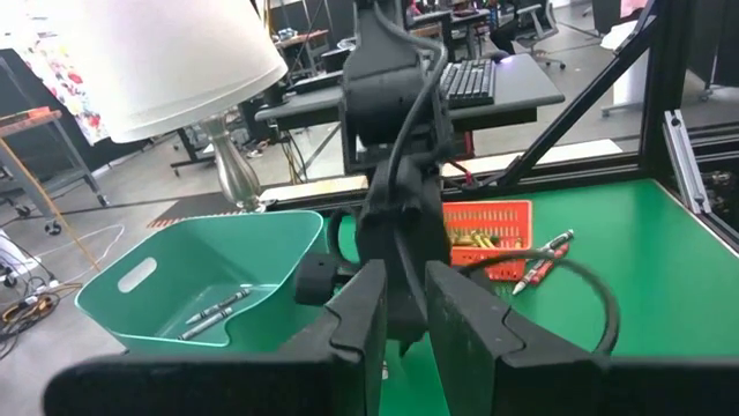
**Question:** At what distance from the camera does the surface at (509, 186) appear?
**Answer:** 62.4 cm

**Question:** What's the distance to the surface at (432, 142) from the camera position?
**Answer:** 27.2 cm

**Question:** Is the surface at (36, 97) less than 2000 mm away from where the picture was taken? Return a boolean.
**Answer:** false

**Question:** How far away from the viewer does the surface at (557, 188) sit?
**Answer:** 61.0 cm

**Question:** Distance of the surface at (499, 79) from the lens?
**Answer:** 103.7 cm

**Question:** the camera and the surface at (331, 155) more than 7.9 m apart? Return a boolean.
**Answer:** false

